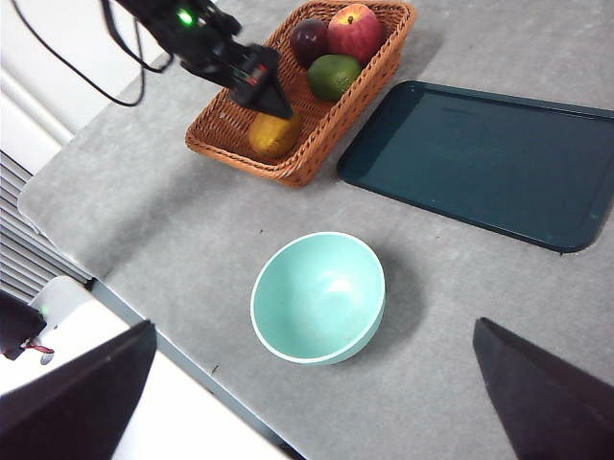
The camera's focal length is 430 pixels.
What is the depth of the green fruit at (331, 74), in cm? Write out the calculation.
Actual size: about 5.8 cm
Endpoints: (315, 94), (346, 56)
Size in pixels = sqrt((346 - 315)^2 + (94 - 56)^2) = 49 px
Distance = focal length * actual size / size in pixels = 430 * 5.8 / 49 = 50.9 cm
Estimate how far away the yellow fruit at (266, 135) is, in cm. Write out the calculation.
Actual size: about 6.4 cm
Endpoints: (246, 138), (299, 132)
Size in pixels = sqrt((299 - 246)^2 + (138 - 132)^2) = 53 px
Distance = focal length * actual size / size in pixels = 430 * 6.4 / 53 = 51.9 cm
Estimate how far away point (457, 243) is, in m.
0.406
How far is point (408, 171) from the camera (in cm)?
46.6
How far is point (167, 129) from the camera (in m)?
0.678
